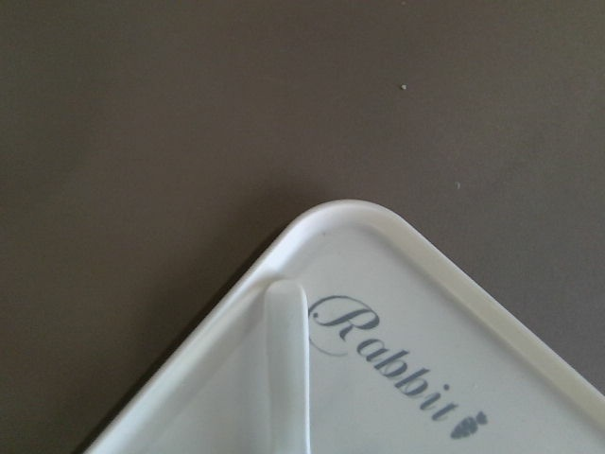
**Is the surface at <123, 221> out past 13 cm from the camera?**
yes

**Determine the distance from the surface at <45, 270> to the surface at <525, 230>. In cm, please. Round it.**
Estimated: 21 cm.

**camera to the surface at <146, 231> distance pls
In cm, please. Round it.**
Depth: 18 cm.

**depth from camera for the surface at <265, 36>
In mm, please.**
It's roughly 201 mm from the lens.

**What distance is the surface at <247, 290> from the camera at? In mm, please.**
Approximately 176 mm.

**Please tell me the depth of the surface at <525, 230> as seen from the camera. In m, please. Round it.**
0.20 m, roughly.

